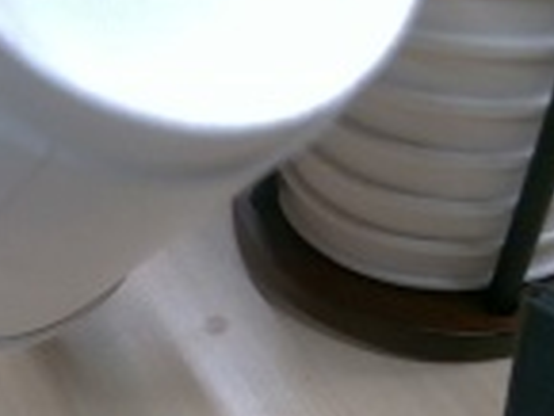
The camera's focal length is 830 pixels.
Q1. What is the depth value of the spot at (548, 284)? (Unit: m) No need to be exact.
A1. 0.22 m

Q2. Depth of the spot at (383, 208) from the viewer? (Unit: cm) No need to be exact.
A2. 19 cm

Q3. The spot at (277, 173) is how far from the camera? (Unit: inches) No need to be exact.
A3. 9 in

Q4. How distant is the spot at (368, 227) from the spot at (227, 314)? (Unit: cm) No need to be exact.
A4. 4 cm

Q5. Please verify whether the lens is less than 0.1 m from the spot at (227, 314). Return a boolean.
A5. false

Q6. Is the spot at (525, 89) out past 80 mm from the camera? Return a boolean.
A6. true

